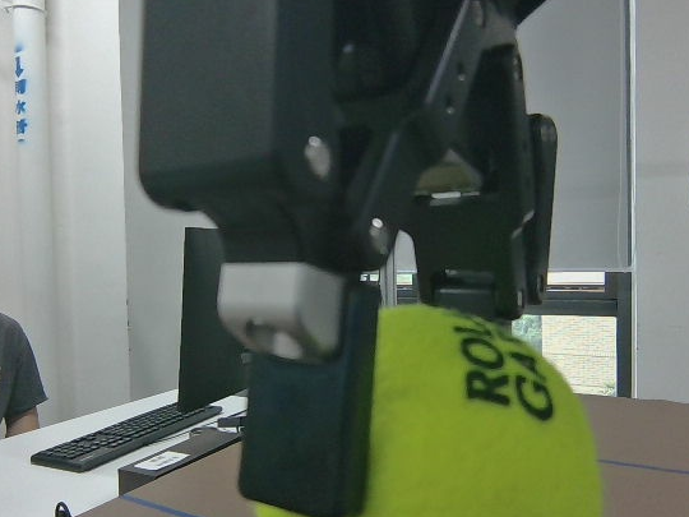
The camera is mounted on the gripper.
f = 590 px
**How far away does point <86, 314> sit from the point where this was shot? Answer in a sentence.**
That's 92.1 inches.

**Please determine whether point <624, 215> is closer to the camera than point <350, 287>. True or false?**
false

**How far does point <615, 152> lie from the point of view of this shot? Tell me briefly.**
Looks like 91.3 inches.

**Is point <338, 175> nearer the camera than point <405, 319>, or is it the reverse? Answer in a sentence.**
Pretty sure it's point <338, 175>.

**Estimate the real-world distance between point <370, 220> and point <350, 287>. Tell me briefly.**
Best guess: 0.5 inches.

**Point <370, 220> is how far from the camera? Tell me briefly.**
Roughly 4.3 inches from the viewpoint.

